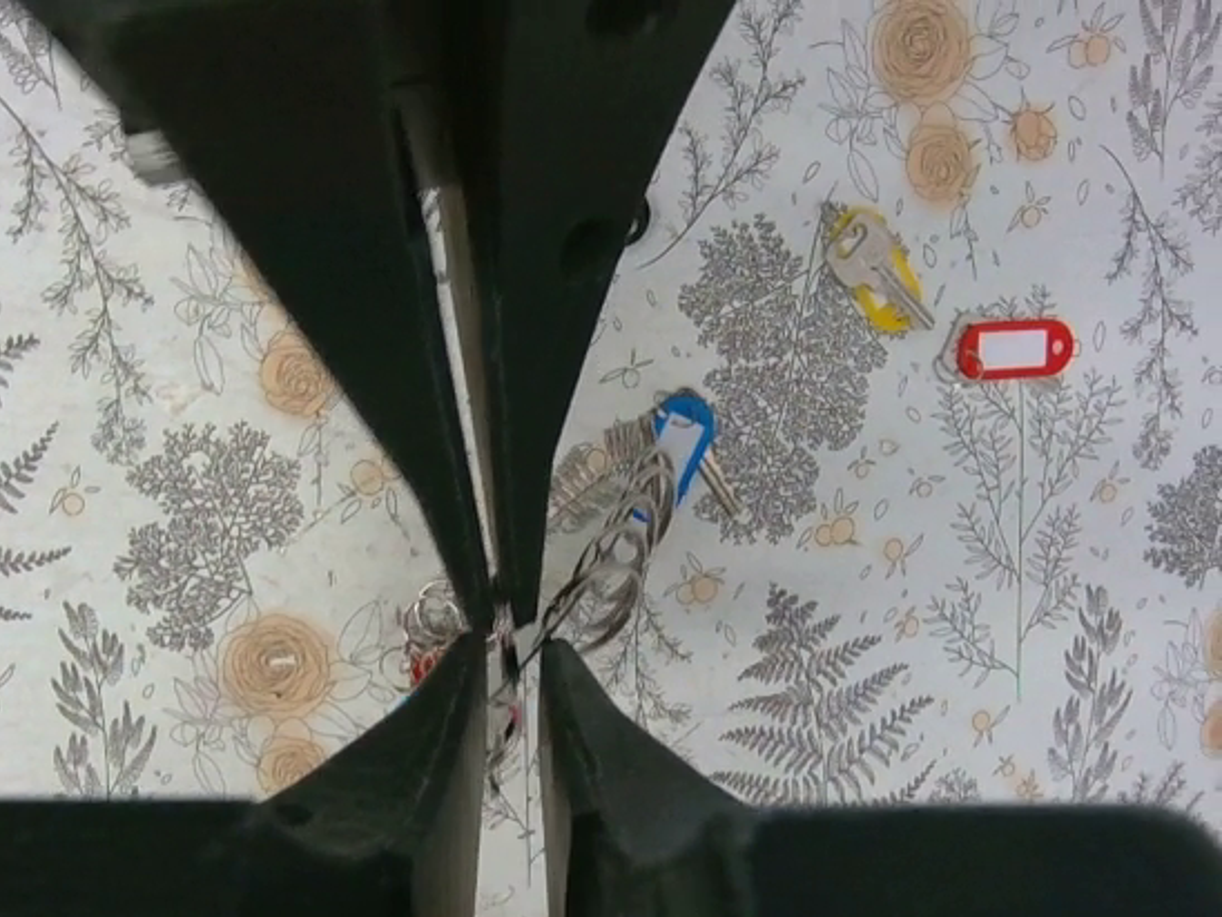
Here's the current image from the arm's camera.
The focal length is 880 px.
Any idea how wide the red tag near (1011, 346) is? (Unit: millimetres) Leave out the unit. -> 21
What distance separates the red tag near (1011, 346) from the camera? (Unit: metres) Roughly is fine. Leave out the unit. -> 0.34
